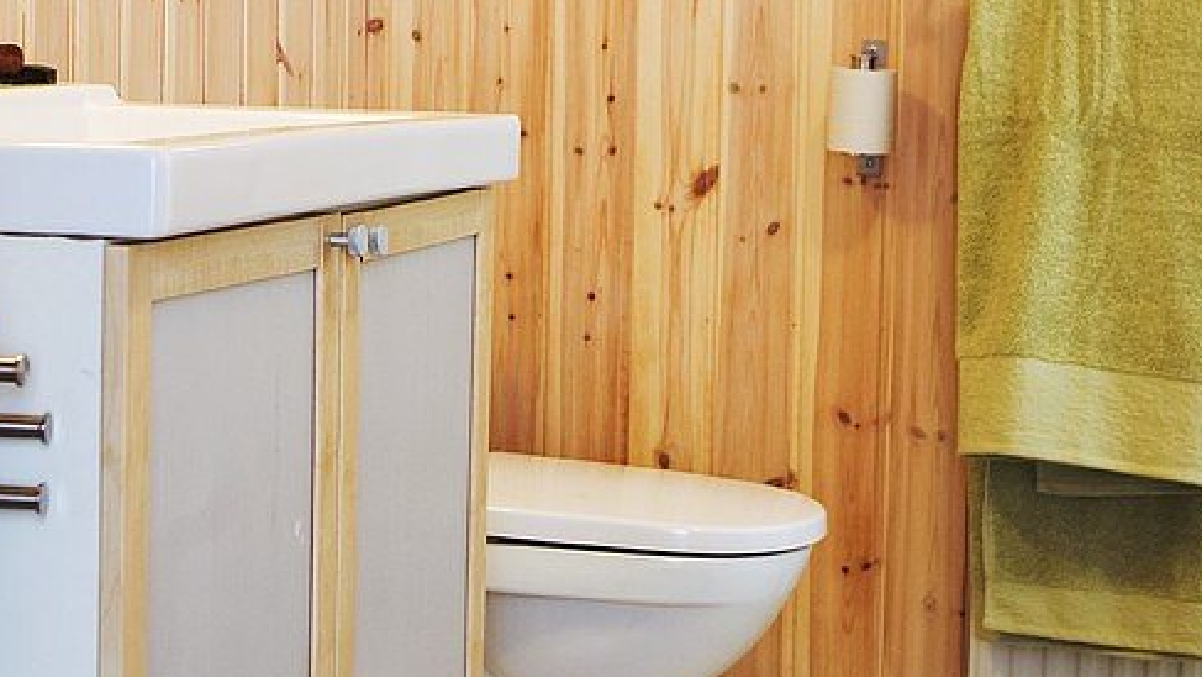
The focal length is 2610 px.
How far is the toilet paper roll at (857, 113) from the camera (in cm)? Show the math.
Opposite edges: (861, 68), (861, 160)
Actual size ≈ 11.3 cm
Size in pixels = 160 - 68 = 92 px
Depth = focal length × actual size / size in pixels = 2610 × 11.3 / 92 = 320.6 cm
